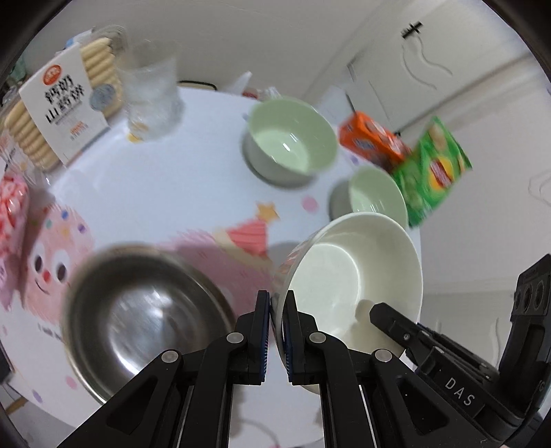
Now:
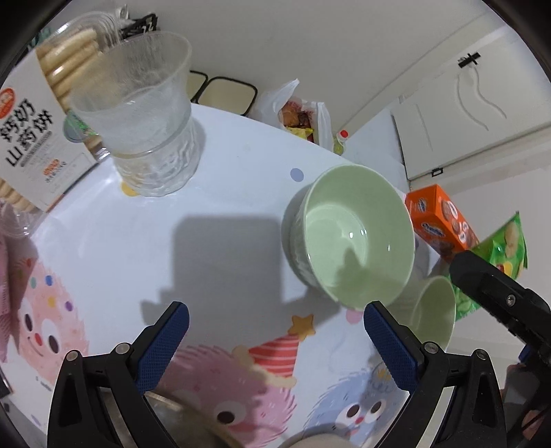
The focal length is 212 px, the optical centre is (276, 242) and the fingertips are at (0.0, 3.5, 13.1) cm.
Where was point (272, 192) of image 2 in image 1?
[231, 129]
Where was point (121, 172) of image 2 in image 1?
[132, 123]
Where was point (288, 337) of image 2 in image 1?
[256, 219]
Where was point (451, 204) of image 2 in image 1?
[377, 124]
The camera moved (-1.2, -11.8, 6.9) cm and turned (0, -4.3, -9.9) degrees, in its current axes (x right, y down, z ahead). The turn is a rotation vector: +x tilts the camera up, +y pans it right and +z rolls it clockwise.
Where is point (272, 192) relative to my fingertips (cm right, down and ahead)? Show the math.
In image 1: (231, 129)
Lens distortion: too large to triangulate
Estimated depth ≈ 19.7 cm
Right of the camera = (x - centre x) × depth / focal length = (272 - 276) × 19.7 / 212 = -0.4 cm
Down from the camera = (y - centre y) × depth / focal length = (192 - 242) × 19.7 / 212 = -4.6 cm
From the fingertips = (right, down, depth) - fingertips = (-0.4, -4.6, 19.7) - (0.0, 3.5, 13.1) = (-0.4, -8.1, 6.6) cm
Between the fingers? no
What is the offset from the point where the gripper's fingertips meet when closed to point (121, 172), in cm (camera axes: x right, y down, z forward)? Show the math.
In image 1: (132, 123)
Lens distortion: too large to triangulate
Estimated depth ≈ 12.8 cm
Right of the camera ≈ -12.3 cm
Down from the camera ≈ -5.5 cm
From the fingertips = (right, down, depth) - fingertips = (-12.3, -5.5, 12.8) - (0.0, 3.5, 13.1) = (-12.3, -9.0, -0.3) cm
Between the fingers? no
